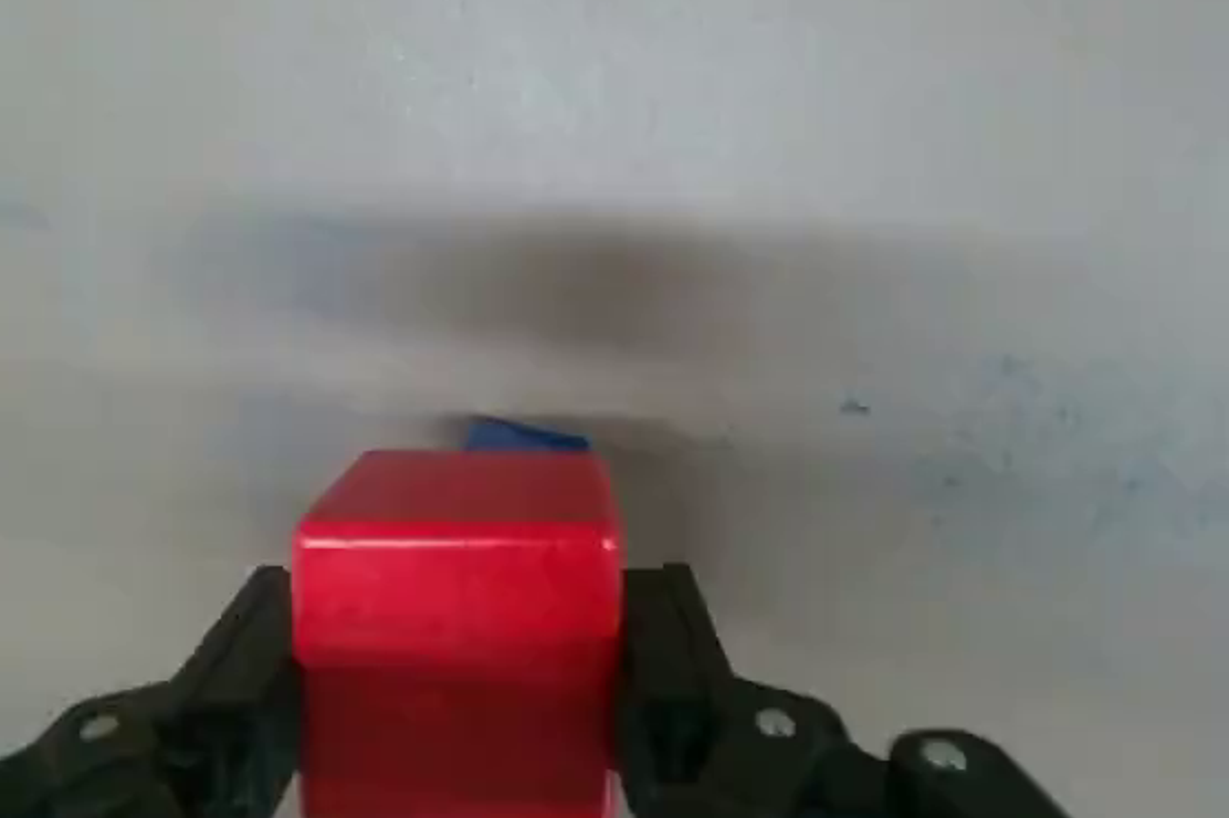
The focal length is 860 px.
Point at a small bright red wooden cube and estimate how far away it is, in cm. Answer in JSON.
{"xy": [456, 582], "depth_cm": 11.9}
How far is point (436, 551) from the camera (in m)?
0.12
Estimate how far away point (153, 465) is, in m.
0.23
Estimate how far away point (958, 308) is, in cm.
21.5
